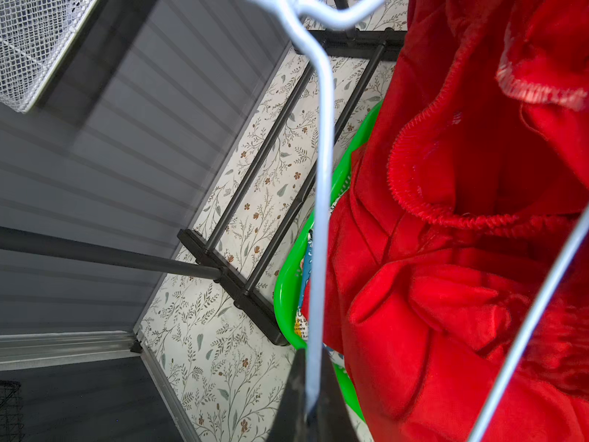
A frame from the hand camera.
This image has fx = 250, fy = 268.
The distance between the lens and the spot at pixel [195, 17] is 0.55 m.
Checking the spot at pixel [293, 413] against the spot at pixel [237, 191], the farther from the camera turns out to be the spot at pixel [237, 191].
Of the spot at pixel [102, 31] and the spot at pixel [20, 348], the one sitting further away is the spot at pixel [20, 348].
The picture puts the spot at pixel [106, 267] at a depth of 0.61 m.
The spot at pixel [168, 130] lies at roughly 0.59 m from the camera.
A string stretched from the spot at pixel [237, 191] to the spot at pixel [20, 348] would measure 0.52 m.
